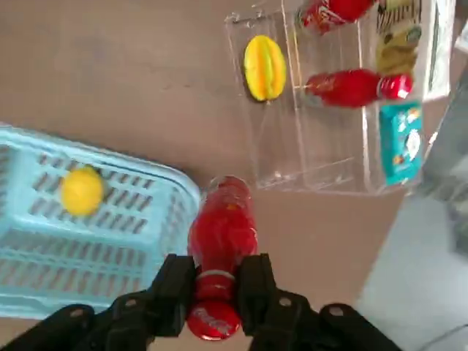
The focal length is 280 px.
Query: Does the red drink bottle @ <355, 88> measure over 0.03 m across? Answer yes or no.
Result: Yes
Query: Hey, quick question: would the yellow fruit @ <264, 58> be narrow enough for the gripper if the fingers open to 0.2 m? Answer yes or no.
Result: Yes
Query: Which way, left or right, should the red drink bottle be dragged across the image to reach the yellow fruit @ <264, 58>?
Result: Left
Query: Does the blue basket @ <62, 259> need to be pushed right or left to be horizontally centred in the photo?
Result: Right
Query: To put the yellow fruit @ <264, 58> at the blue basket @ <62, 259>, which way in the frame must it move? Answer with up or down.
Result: Down
